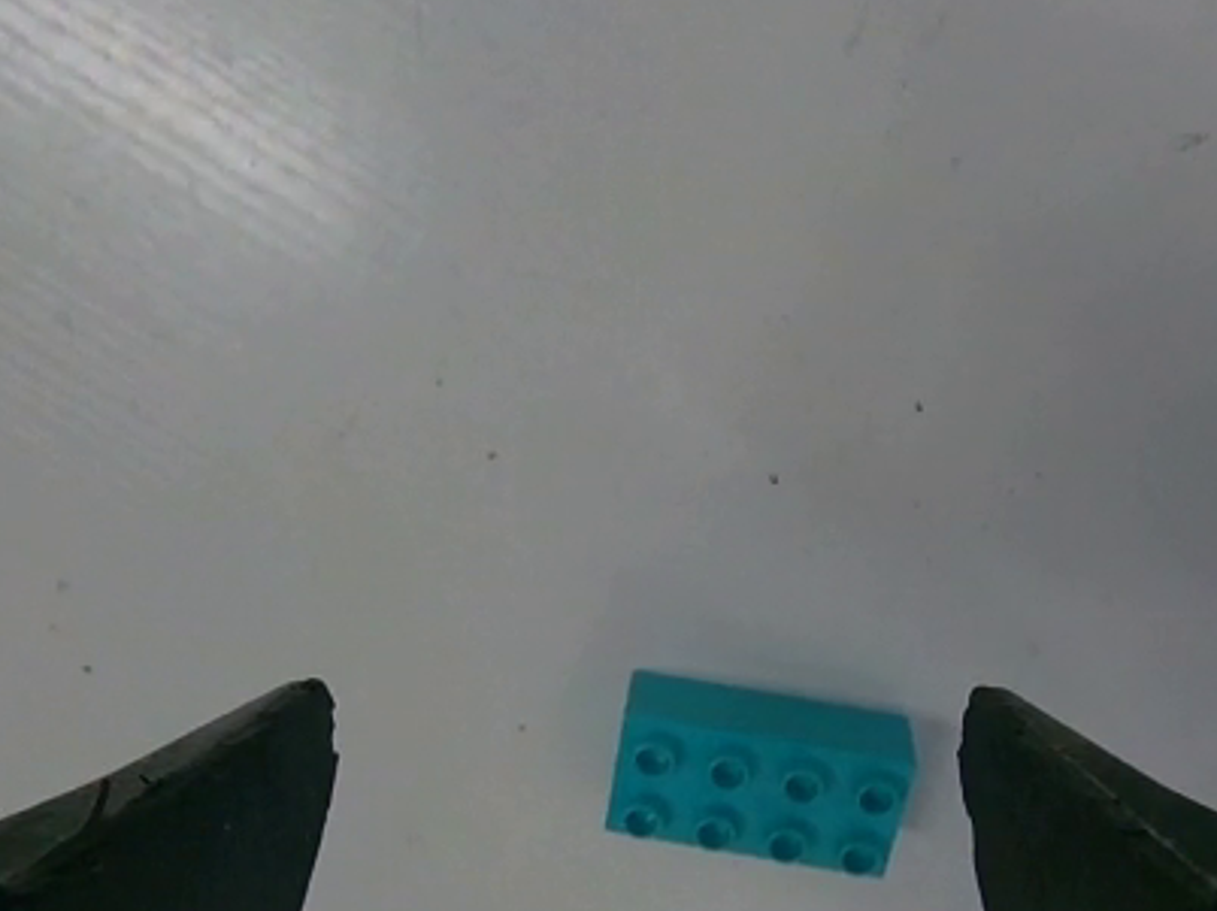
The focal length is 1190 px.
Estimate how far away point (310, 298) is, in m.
0.234
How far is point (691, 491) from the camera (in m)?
0.248
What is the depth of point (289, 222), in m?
0.228
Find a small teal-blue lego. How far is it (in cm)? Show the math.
Location: (785, 779)
Edge pixels: (618, 750), (907, 800)
Span in the image = √((907 − 618)² + (800 − 750)²) = 293 px
Actual span ≈ 6.2 cm
Distance = focal length × actual span ÷ span in the image = 1190 × 6.2 ÷ 293 = 25.2 cm
